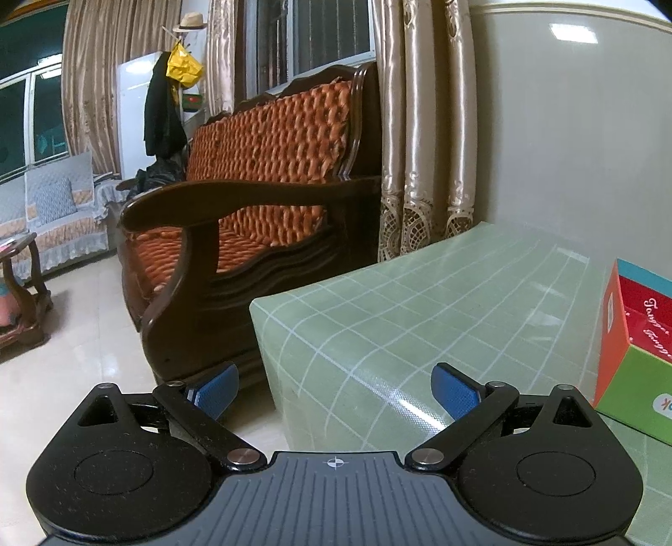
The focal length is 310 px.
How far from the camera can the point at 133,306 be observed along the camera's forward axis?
59.2 centimetres

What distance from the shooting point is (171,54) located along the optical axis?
1.52m

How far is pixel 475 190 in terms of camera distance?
0.62 meters

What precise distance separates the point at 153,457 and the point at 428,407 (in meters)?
0.16

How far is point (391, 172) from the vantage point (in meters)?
0.63

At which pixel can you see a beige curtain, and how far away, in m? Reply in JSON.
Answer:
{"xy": [423, 138], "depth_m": 0.571}

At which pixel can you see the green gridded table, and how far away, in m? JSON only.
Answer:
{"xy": [378, 319], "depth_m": 0.273}

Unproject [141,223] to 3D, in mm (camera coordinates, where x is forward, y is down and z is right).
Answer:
(420, -104, -306)

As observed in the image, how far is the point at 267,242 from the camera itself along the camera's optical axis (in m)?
0.99

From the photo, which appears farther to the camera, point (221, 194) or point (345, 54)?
point (345, 54)

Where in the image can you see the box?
(633,353)

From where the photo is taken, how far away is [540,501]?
39 millimetres

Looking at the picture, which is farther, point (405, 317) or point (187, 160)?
point (187, 160)

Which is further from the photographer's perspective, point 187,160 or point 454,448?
point 187,160

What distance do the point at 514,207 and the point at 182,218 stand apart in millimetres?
668

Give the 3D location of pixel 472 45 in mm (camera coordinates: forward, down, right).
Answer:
(475, -526, 294)

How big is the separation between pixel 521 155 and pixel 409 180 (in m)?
0.26

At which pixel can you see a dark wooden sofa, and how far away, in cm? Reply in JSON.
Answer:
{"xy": [261, 201], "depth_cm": 55.1}

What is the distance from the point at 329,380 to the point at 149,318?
45.9 centimetres

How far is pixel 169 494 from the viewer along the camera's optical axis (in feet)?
0.14

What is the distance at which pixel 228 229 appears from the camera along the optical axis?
1223mm
